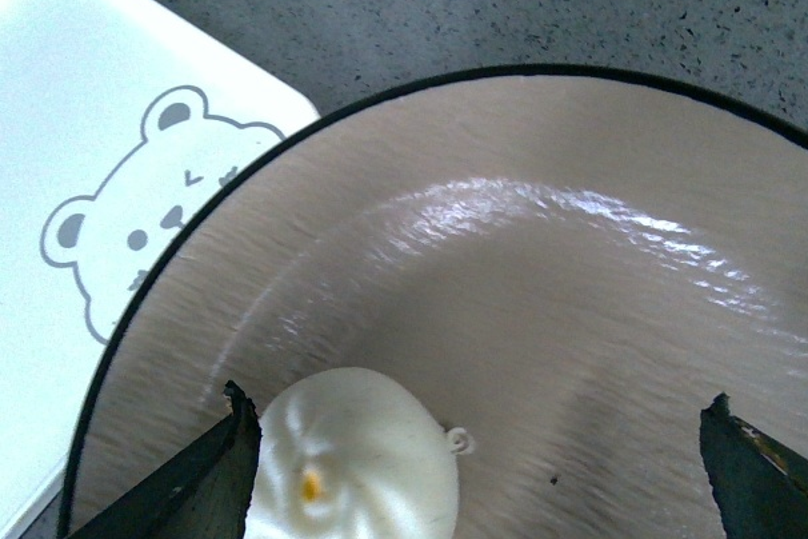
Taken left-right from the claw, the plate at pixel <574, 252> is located 0.03 m to the right.
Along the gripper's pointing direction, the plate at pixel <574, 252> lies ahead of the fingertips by 0.06 m.
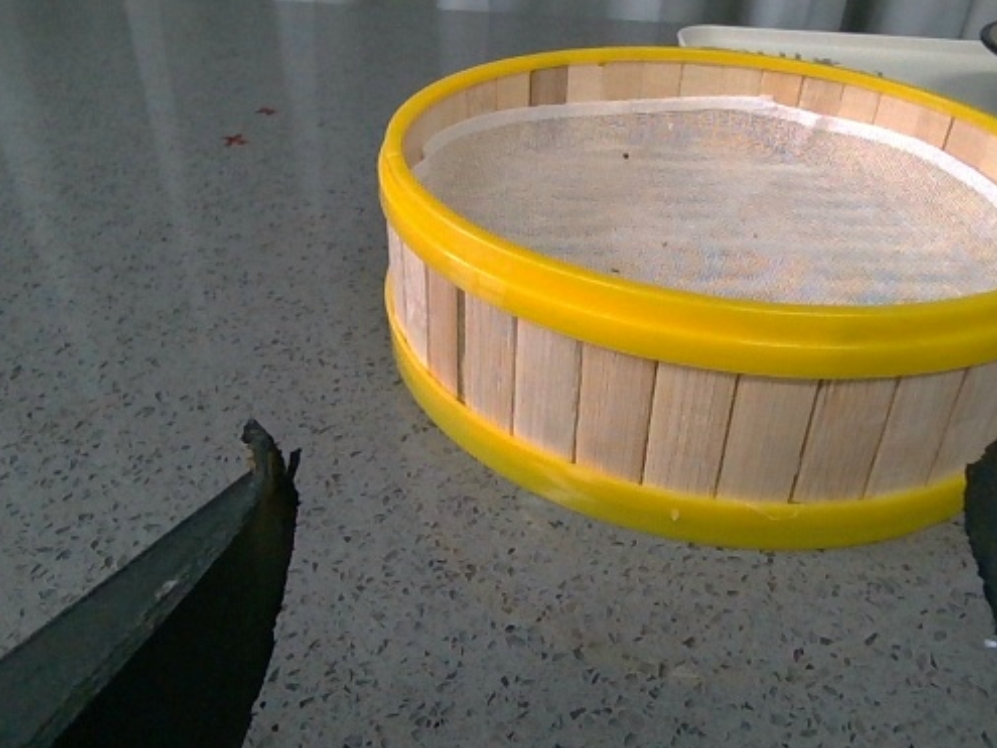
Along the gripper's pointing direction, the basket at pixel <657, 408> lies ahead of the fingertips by 0.07 m.
